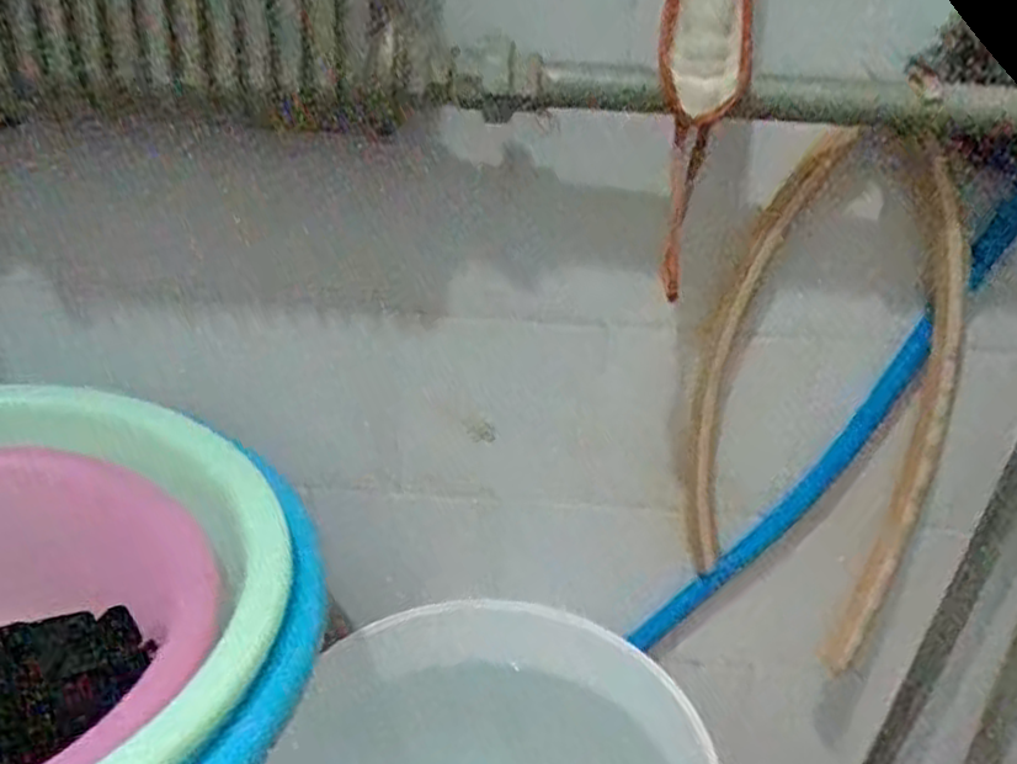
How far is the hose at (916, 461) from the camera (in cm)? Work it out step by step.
Opposite edges: (952, 179), (822, 657)
Actual size: about 35.0 cm
Size in the image = sqrt((952 - 822)^2 + (657 - 179)^2) = 495 px
Focal length: about 880 px
Depth = focal length * actual size / size in the image = 880 * 35.0 / 495 = 62.2 cm
